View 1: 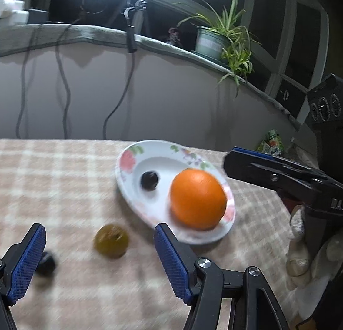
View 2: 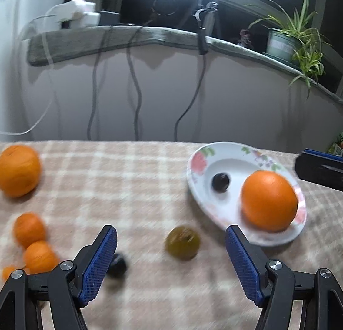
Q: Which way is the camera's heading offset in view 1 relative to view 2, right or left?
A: right
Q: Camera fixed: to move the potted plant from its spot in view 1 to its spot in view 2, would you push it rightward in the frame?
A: yes
